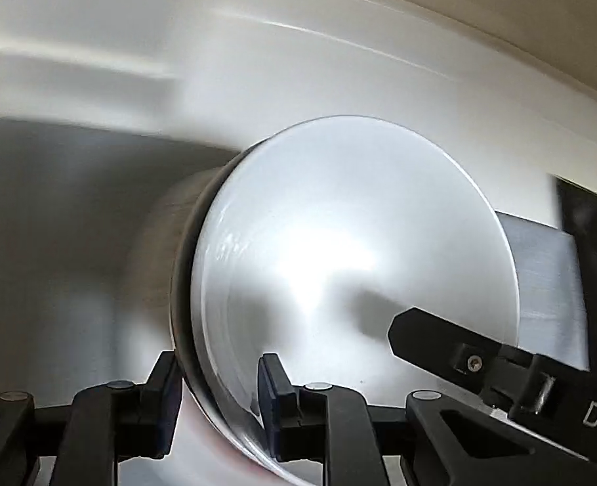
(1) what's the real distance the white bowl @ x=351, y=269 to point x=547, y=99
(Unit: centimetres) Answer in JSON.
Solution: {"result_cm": 37.7}
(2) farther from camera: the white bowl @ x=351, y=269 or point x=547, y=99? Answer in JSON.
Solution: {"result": "point x=547, y=99"}
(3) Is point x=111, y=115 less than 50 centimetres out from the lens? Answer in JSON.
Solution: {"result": true}
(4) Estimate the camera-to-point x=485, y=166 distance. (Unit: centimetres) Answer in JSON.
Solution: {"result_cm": 41.0}
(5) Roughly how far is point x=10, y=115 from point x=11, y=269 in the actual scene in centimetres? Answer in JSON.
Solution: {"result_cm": 11.6}
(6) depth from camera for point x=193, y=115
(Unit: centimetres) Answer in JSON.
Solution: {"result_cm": 34.6}
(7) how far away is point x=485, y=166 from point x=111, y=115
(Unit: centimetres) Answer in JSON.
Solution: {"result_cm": 31.1}
